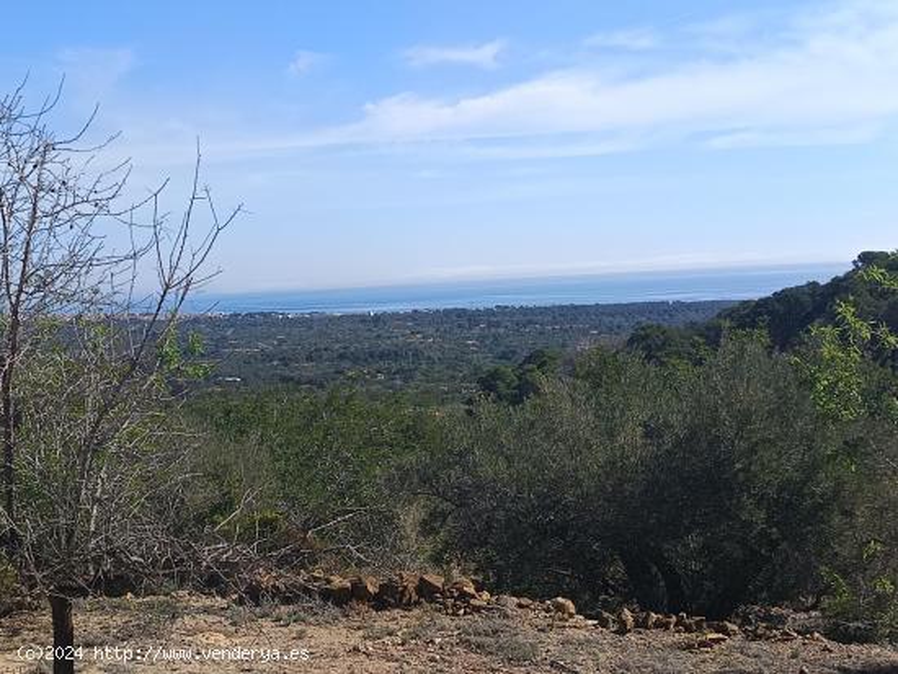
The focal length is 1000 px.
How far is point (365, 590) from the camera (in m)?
10.17
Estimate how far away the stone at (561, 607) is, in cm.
1004.3
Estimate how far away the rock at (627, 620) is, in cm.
953.9
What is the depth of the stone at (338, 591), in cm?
1007.8
